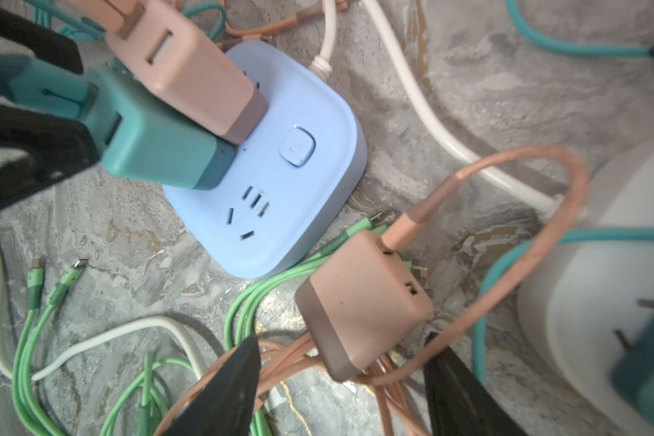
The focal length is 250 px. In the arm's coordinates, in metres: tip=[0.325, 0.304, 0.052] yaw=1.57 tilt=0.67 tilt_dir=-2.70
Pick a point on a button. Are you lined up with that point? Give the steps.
Button: pixel (299, 144)
Spot straight below the gripper: (337, 343)
Gap right in the picture ≈ -0.020 m
Gap up in the picture ≈ 0.080 m
Picture right, in the arm's axes = (cos(yaw), sin(yaw)) = (cos(1.57), sin(1.57)) = (0.001, 1.000)
Picture up, in the arm's axes = (-sin(yaw), cos(yaw)) = (-1.000, 0.001)
Move = gap right × picture right + gap up × picture up = -0.020 × (0.001, 1.000) + 0.080 × (-1.000, 0.001) = (-0.080, -0.020) m
New position = tip + move = (0.325, 0.304) + (-0.080, -0.020) = (0.245, 0.284) m
Distance to move = √((-0.080)² + (-0.020)²) = 0.082 m
Lined up (within 0.02 m)? 0.082 ≥ 0.02, so no
